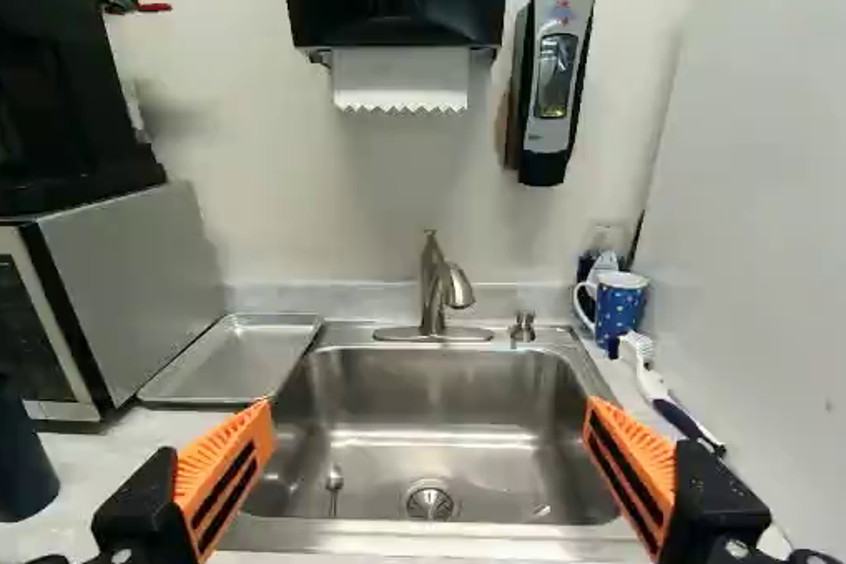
Prompt: Where in 3D space is the brushed-metal faucet, relative to the camera? Use the camera axes x forward, y left, z up and give the answer in millimeters.
Response: (629, -32, 55)

Prompt: If the camera's axes are x forward, y left, z up, what are the coordinates of the blue dotted mug relative to the camera, in millimeters?
Response: (738, -366, 56)

